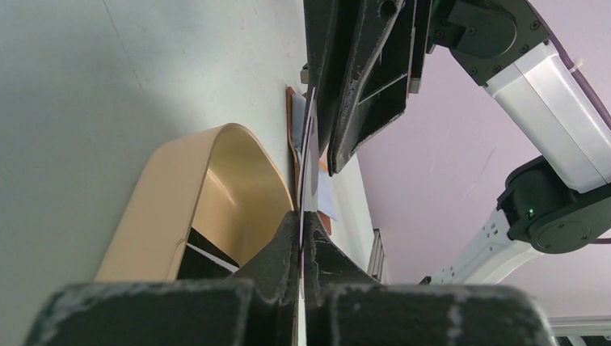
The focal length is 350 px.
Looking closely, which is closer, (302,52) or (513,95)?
(513,95)

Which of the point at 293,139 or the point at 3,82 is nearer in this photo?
the point at 3,82

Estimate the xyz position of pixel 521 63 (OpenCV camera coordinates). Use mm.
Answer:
(168, -85, 268)

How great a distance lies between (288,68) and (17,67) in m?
0.33

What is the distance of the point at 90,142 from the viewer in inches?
5.71

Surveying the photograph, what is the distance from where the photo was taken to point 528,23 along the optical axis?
0.810 ft

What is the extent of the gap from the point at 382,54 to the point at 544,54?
15.4cm

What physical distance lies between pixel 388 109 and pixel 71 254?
0.17m

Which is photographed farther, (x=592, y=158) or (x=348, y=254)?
(x=348, y=254)

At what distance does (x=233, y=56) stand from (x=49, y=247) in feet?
0.69

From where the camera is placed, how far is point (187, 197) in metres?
0.13

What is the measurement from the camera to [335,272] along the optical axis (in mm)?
81

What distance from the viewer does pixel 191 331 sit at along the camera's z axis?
0.03 metres

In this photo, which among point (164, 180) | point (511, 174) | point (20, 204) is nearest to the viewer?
point (20, 204)

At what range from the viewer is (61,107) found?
136 mm

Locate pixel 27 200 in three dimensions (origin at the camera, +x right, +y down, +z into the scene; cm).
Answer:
(-9.5, 0.9, 11.8)

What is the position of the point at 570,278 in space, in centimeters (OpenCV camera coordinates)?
(61.6, 24.5, 79.7)

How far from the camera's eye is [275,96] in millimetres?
366

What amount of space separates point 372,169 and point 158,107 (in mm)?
732

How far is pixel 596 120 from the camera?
30.2 centimetres

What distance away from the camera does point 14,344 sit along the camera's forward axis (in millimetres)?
106

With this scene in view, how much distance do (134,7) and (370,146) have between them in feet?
2.38

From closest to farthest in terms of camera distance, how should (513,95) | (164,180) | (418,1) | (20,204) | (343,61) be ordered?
(20,204) < (164,180) < (343,61) < (418,1) < (513,95)
